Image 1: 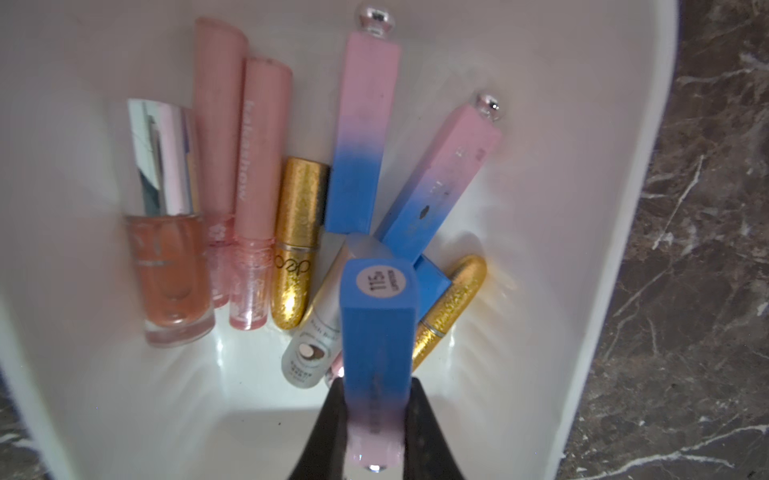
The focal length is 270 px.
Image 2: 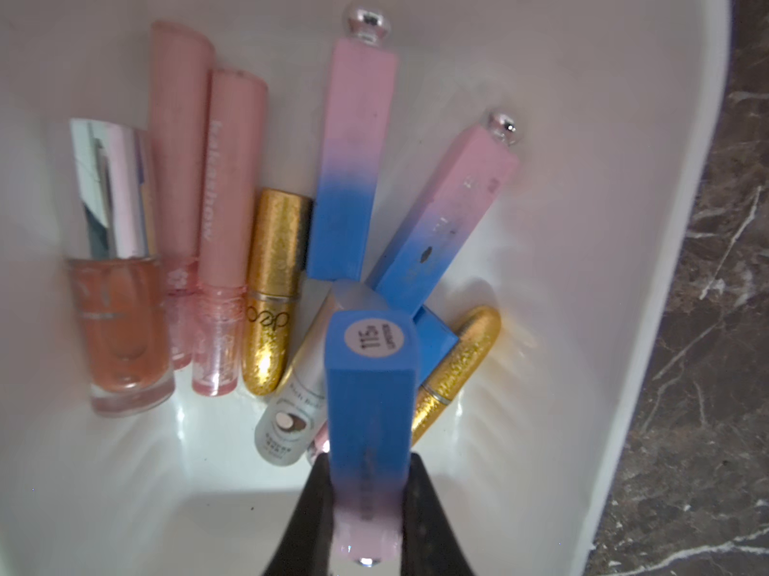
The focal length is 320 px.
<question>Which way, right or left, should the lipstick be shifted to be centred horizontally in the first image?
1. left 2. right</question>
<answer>2</answer>
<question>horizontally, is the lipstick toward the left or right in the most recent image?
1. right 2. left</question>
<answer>2</answer>
